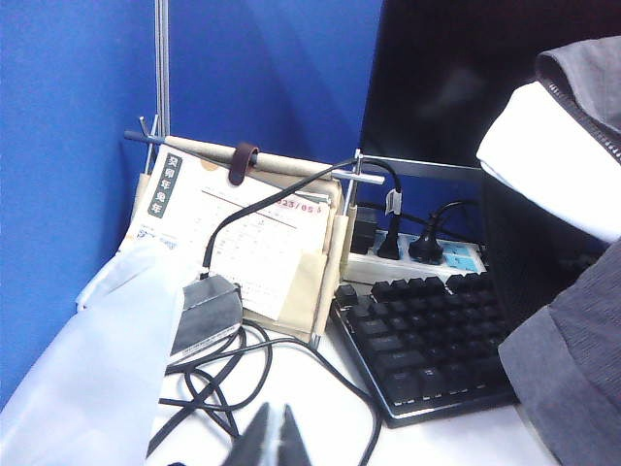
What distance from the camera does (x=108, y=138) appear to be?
1.318 ft

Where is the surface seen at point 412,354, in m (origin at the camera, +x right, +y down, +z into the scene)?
(0.075, 0.096, 0.352)

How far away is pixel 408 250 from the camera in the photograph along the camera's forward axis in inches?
20.85

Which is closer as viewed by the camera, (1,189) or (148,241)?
(1,189)

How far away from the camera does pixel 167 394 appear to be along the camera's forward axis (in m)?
0.318

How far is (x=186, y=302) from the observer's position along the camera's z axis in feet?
1.139

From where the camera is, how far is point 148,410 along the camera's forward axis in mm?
250

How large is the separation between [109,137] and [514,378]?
39.7cm

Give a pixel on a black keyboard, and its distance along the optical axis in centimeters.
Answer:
(427, 340), 37.2 centimeters

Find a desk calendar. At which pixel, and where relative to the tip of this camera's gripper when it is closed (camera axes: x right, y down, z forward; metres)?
(254, 234), offset (-0.048, -0.038, 0.299)

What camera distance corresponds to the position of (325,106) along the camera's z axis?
0.577 m

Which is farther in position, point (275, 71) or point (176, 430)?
point (275, 71)

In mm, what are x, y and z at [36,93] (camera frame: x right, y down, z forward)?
(-182, -91, 285)

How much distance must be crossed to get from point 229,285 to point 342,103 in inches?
12.36

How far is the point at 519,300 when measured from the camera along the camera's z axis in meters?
0.359

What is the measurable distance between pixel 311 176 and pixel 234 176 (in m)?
0.072

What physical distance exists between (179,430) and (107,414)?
55 millimetres

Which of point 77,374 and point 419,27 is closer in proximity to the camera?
point 77,374

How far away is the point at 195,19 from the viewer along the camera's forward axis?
525mm
